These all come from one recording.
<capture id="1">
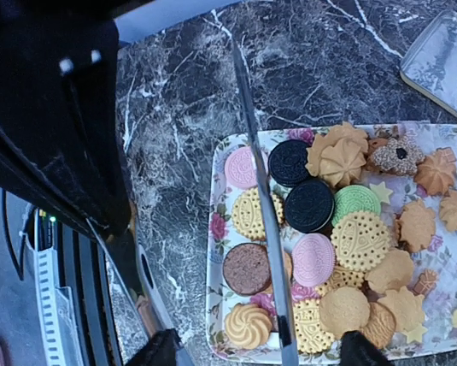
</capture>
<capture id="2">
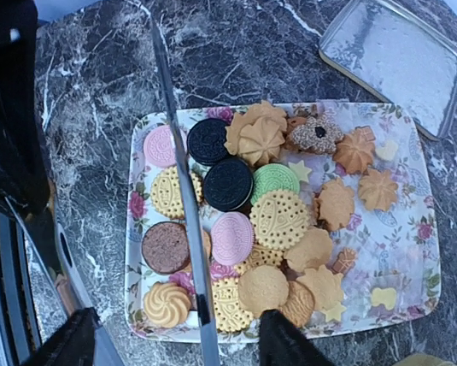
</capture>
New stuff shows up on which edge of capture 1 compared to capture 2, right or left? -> left
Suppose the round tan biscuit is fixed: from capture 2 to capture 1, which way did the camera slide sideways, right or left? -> left
